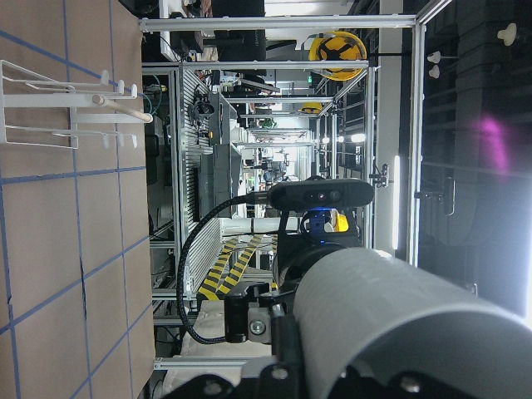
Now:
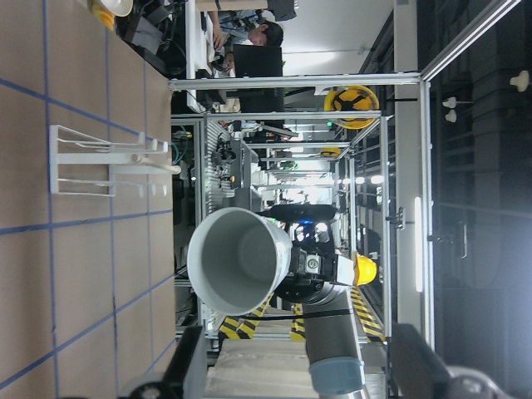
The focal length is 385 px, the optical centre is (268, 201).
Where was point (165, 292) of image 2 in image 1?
[139, 254]
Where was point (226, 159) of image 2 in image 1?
[204, 113]
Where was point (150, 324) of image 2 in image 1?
[125, 288]
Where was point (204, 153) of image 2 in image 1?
[180, 106]
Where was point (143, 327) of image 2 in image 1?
[117, 292]
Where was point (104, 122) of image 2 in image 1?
[62, 62]
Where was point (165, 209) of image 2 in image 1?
[138, 166]
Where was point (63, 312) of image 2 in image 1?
[21, 279]
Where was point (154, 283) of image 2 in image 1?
[128, 244]
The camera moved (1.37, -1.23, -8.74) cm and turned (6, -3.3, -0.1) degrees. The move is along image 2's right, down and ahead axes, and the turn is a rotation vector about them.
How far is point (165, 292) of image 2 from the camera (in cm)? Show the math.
Same point in image 1: (139, 254)
Lens distortion: small
Without the rotation = (139, 254) rotated by (-6, 3.3, 0.1) degrees = (161, 294)
Parallax in x = 161 - 165 = -4 px, too small to triangulate
Depth ≈ 134.8 cm
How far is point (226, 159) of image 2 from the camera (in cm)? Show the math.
Same point in image 1: (204, 113)
Lens distortion: small
Without the rotation = (204, 113) rotated by (-6, 3.3, 0.1) degrees = (228, 155)
Parallax in y = 155 - 159 = -4 px, too small to triangulate
Depth ≈ 221.1 cm
